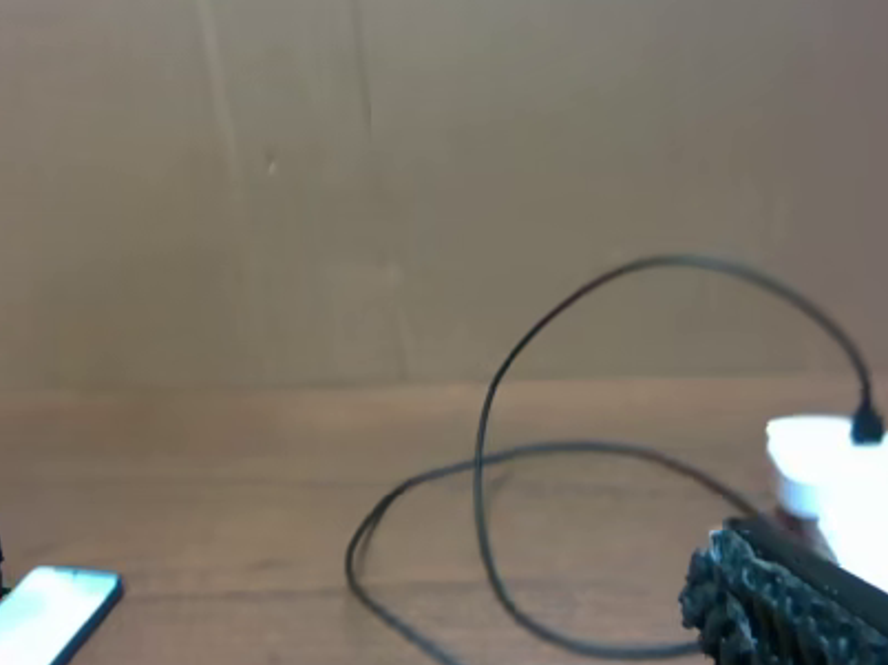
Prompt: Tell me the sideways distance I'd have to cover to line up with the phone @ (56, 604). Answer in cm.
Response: Left by 19.5 cm.

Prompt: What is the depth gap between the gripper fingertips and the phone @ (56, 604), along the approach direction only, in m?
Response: 0.252 m.

